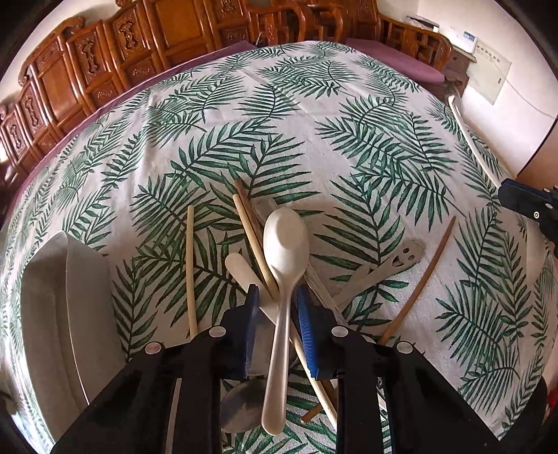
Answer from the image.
Tell me the distance from the camera to the spot at pixel <418, 319>. Answer: 0.122 metres
Depth-wise, which is further back, the spot at pixel <122, 321> or the spot at pixel <334, 139>? Answer: The spot at pixel <334, 139>
What's the distance from my viewpoint to the spot at pixel <235, 71>? Answer: 0.301 metres
In this picture, how far from the camera is the spot at pixel <392, 191>? Answer: 0.168 metres
